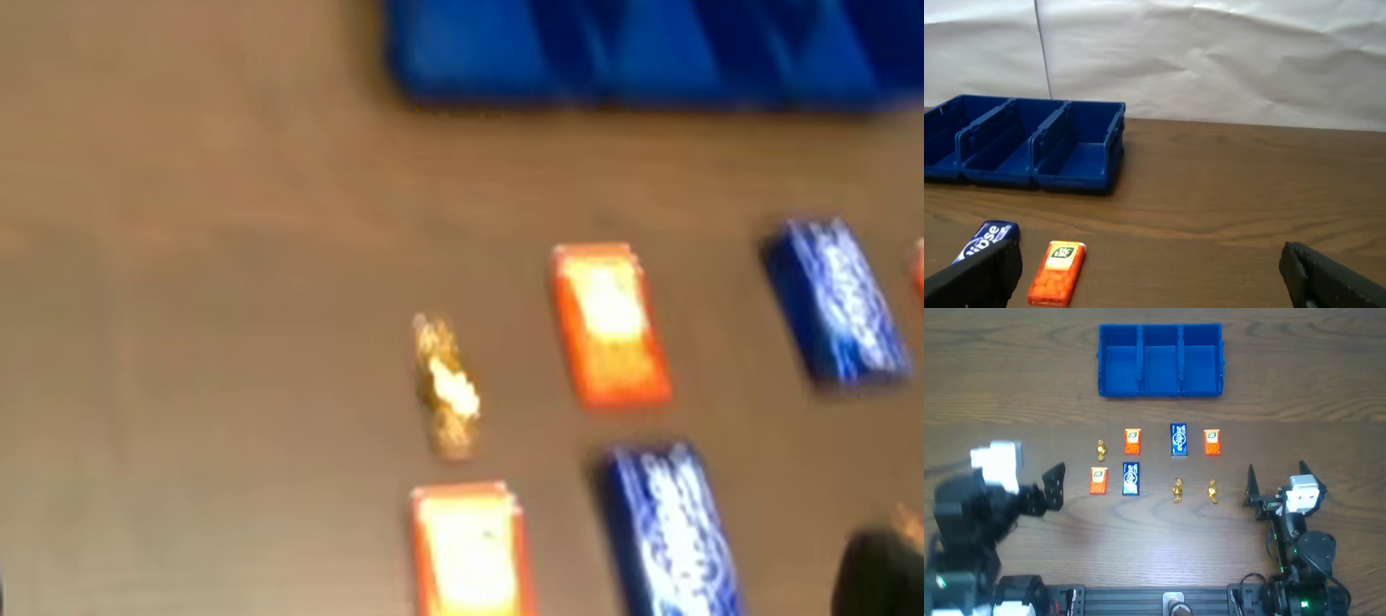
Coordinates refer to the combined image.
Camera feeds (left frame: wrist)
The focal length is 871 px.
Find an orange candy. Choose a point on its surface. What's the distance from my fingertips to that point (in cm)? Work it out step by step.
Where the fingertips would meet: pixel (399, 575), depth ≈ 9.6 cm
Orange candy: pixel (469, 580), depth ≈ 31.3 cm
Ahead = object depth - fingertip depth = 31.3 - 9.6 = 21.7 cm
Right of the fingertips ≈ 2.6 cm
Down from the fingertips ≈ 8.2 cm
Total distance = √(ahead² + right² + down²) = √(21.7² + 2.6² + 8.2²) = 23.3 cm
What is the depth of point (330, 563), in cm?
31.1
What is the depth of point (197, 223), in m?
0.369
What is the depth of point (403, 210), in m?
0.391
